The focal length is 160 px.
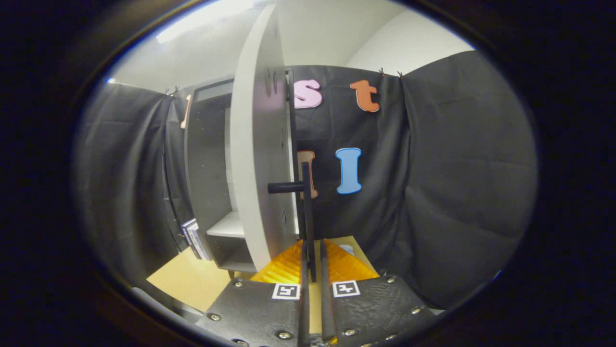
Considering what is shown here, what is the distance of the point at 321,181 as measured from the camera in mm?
677

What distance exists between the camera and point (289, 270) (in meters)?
0.088

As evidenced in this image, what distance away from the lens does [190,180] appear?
28.7cm

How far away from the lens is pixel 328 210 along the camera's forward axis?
0.704 metres

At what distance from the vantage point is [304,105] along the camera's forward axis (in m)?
0.604

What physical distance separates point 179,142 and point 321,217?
0.898 meters

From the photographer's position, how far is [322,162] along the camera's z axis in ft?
2.172

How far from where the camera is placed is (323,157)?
25.96 inches

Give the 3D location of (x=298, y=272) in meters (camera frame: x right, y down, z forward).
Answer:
(-0.008, 0.069, 0.087)

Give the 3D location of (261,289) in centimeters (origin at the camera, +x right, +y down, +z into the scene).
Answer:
(-2.6, 6.5, 5.9)

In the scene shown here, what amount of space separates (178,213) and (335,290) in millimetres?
1029

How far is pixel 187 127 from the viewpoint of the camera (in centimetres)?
26.0

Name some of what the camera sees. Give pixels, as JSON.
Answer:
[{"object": "cabinet", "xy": [207, 168]}, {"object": "pale shelf", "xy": [228, 225]}, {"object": "pale ceiling", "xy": [327, 33]}, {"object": "dark bar handle", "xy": [306, 212]}, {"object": "light wooden table", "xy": [187, 282]}]
